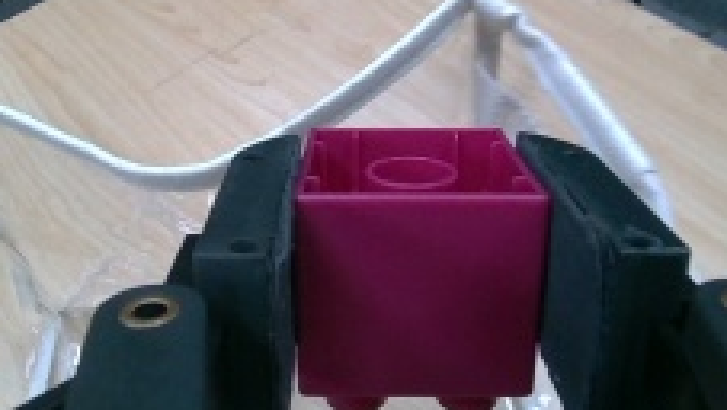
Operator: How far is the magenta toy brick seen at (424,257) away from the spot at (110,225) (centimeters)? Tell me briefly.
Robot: Somewhere around 36.0 centimetres.
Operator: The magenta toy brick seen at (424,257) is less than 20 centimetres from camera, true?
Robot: Yes.
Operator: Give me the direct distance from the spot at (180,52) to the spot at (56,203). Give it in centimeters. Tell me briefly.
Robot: About 14.4 centimetres apart.
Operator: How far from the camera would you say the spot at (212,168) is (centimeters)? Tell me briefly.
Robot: Somewhere near 18.0 centimetres.
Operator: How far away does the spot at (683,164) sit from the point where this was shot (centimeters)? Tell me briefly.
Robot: About 42.0 centimetres.
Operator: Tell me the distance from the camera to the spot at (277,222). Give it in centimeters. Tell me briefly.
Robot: Roughly 8.0 centimetres.
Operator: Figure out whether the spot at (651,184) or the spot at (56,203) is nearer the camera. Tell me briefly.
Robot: It looks like the spot at (651,184) is nearer.
